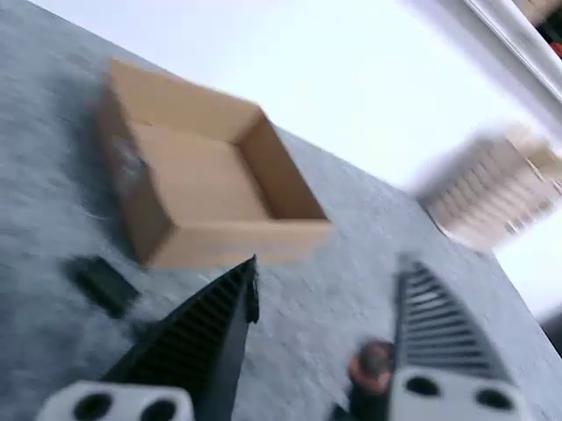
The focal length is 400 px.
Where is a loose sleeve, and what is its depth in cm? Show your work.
Position in the image: (103, 281)
Endpoints: (90, 297), (114, 269)
Apparent size = sqrt((114 - 90)**2 + (297 - 269)**2) = 37 px
Real size ~ 1.9 cm
Depth = focal length * real size / apparent size = 400 * 1.9 / 37 = 20.5 cm
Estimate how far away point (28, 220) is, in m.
0.23
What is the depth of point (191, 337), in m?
0.10
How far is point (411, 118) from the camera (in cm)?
55.9
